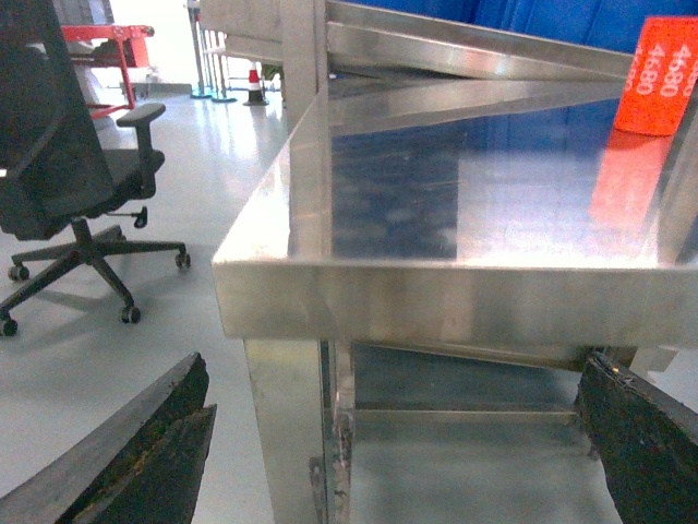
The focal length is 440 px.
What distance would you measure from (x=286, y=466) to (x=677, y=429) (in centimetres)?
23.5

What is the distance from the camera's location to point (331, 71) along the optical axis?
681mm

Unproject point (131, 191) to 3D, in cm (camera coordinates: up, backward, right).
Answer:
(26.1, -141.0, -72.9)

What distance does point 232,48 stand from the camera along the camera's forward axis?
69.6 centimetres

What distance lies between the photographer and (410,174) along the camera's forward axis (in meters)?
0.28

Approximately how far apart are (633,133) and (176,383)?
422 mm

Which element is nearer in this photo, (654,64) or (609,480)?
(609,480)

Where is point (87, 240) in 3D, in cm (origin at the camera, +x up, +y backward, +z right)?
(11.2, -153.8, -95.0)

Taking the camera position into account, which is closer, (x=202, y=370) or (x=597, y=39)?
(x=202, y=370)

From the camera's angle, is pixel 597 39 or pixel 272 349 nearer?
pixel 272 349

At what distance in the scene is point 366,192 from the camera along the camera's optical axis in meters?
0.25

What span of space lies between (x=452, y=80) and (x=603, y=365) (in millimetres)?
650

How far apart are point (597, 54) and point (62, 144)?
1298 millimetres

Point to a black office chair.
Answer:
(76,165)

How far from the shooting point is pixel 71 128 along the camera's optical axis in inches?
46.87

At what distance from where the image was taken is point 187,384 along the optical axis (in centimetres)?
8.8

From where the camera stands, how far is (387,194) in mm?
250

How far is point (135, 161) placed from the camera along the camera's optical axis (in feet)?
4.92
